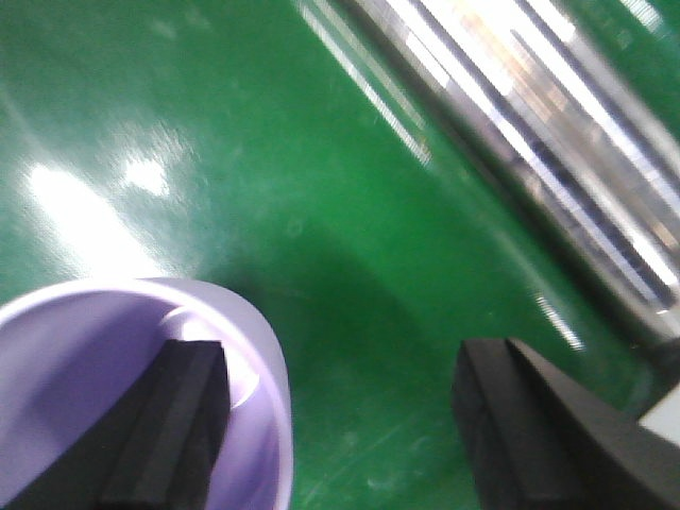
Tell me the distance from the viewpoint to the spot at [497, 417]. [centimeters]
8.7

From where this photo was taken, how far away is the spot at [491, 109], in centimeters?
22.4

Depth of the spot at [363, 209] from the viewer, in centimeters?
21.8

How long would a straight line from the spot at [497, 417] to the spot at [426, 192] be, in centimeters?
14.1

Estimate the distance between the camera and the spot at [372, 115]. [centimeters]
22.0

